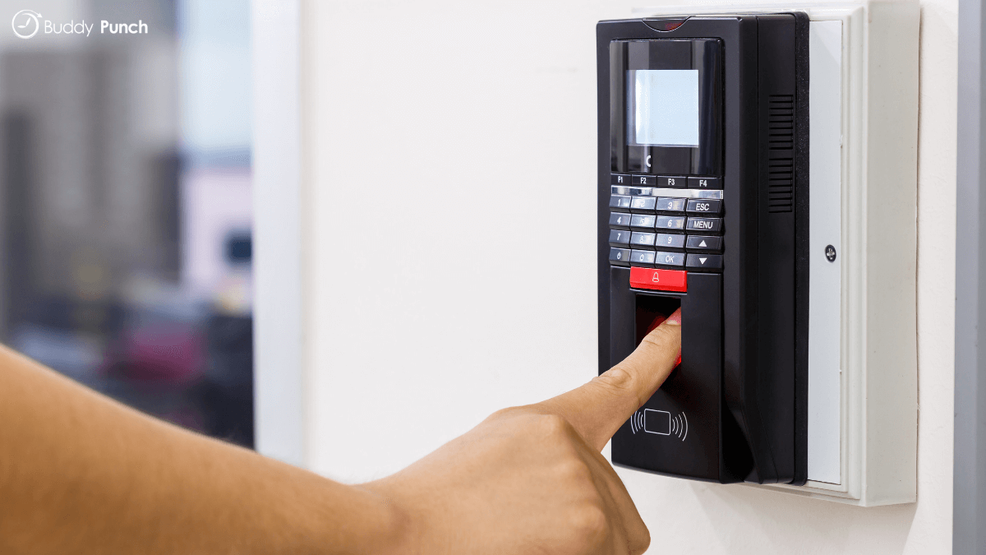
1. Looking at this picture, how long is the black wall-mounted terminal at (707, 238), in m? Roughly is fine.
about 0.18 m
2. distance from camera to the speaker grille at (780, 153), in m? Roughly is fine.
about 0.52 m
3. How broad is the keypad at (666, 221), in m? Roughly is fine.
about 0.05 m
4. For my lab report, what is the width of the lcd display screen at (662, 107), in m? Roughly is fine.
about 0.03 m
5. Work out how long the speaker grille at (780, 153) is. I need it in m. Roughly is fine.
about 0.05 m
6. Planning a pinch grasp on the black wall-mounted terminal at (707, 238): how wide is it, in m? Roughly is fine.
about 0.08 m
